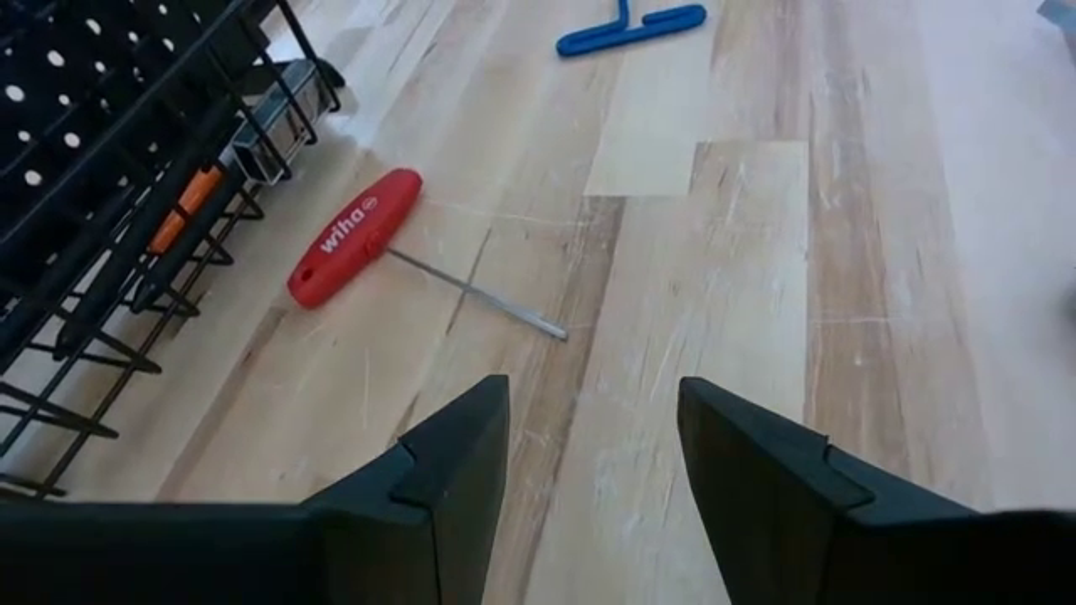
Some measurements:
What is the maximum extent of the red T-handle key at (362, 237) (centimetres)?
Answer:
7.7
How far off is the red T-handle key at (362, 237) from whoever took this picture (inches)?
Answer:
9.2
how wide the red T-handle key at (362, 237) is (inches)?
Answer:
1.0
